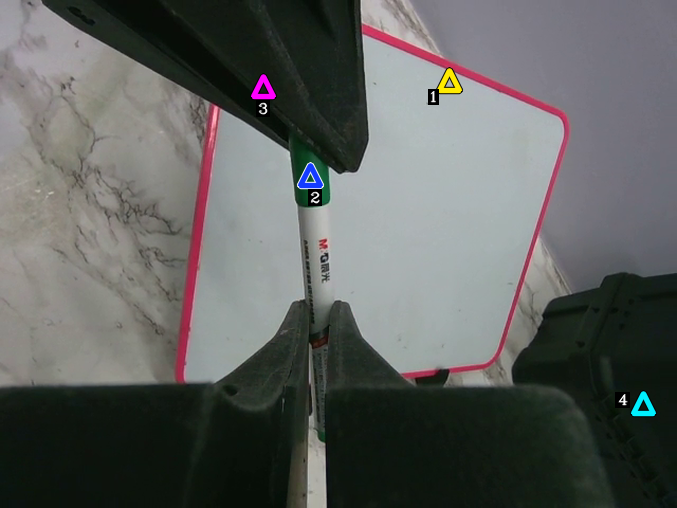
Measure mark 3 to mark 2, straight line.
about 3.1 centimetres
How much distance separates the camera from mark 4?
about 41.1 centimetres
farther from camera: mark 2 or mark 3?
mark 2
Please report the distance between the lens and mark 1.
about 32.6 centimetres
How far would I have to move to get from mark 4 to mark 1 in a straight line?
about 37.0 centimetres
